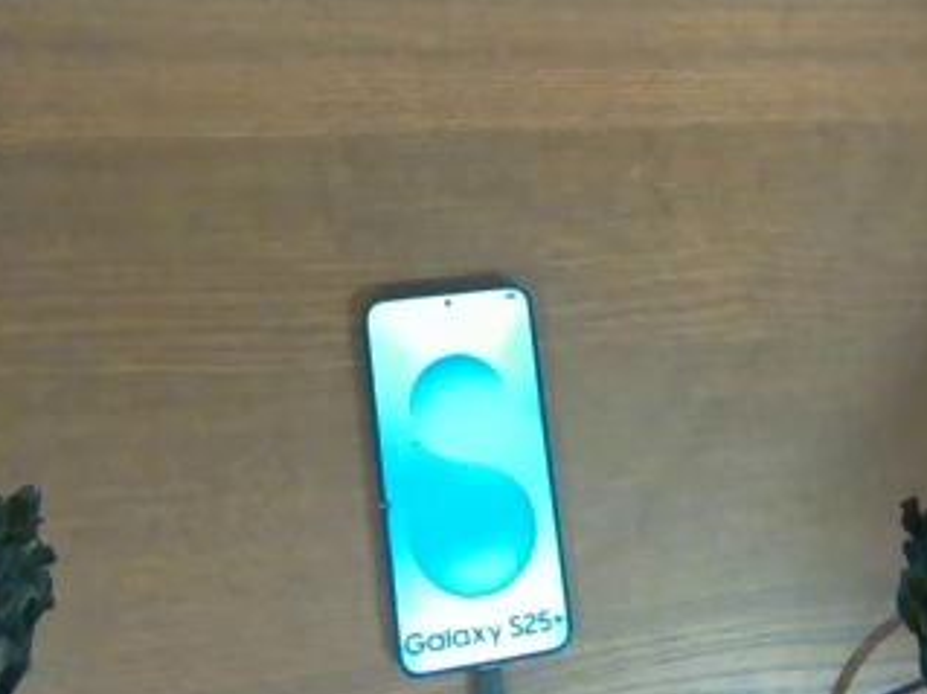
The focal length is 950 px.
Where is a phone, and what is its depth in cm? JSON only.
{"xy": [454, 367], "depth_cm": 41.3}
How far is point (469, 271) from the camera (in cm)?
43.2
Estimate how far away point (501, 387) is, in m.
0.416
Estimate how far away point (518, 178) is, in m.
0.445
